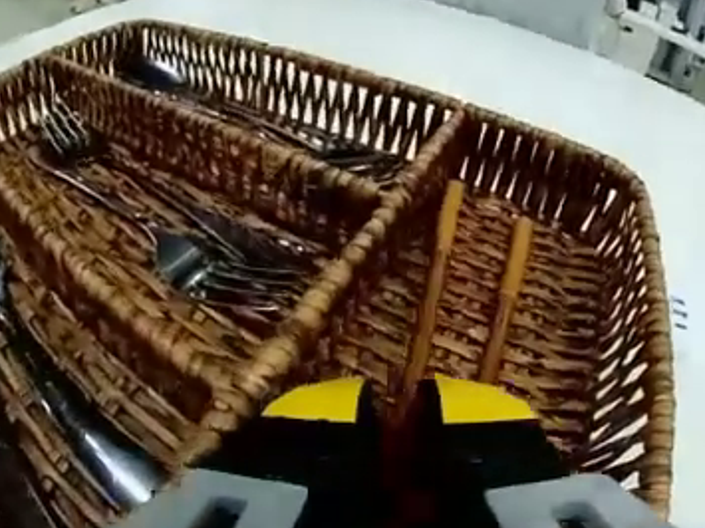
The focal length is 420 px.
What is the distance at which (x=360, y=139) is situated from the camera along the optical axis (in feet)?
0.937

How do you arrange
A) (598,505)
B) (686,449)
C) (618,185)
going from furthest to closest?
(618,185), (686,449), (598,505)

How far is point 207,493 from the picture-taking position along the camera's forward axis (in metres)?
0.062

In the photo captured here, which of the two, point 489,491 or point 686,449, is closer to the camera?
point 489,491

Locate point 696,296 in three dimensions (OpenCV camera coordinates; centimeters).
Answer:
(23.5, 3.5, 21.9)

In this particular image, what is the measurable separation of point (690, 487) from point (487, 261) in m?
0.165

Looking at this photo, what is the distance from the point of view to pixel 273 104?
0.307m

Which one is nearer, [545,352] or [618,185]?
[545,352]

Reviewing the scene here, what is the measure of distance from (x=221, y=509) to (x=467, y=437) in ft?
0.176

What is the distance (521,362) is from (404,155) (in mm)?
160

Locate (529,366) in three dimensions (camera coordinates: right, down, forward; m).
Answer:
(0.080, 0.050, 0.177)

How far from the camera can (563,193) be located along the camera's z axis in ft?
0.792

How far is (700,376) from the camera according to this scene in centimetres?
16.7

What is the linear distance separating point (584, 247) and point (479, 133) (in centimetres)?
10.1

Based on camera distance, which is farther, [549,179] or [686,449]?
[549,179]

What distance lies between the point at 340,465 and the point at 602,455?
0.391ft

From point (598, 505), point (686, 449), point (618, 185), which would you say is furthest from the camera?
point (618, 185)

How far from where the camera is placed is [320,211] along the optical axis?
0.687ft

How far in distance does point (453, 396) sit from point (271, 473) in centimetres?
5.4

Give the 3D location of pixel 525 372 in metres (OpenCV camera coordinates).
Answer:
(0.077, 0.052, 0.175)

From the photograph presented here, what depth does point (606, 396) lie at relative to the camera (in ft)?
0.510

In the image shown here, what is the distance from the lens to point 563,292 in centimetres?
21.1

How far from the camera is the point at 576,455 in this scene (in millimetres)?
144
